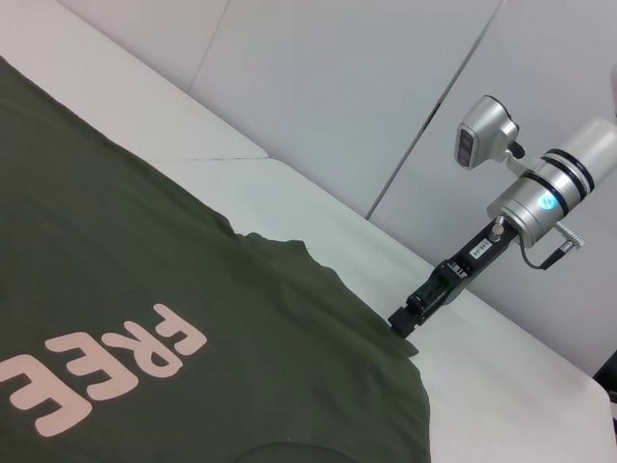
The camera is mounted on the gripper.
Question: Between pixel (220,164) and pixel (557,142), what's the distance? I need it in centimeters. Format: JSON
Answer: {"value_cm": 44.3}

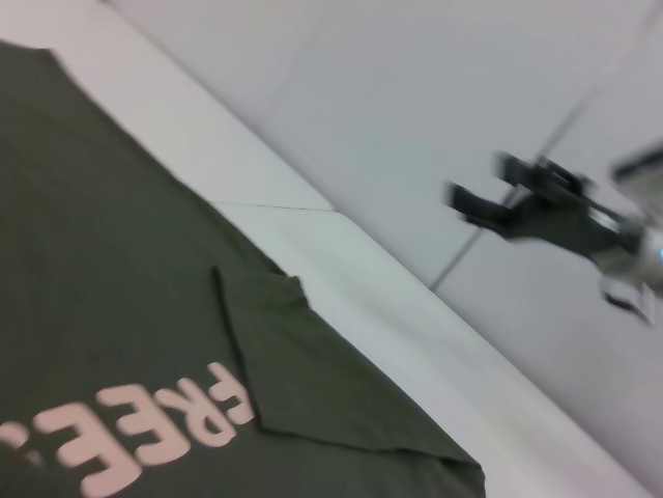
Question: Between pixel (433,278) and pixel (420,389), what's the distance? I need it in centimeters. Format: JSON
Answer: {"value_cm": 31.4}

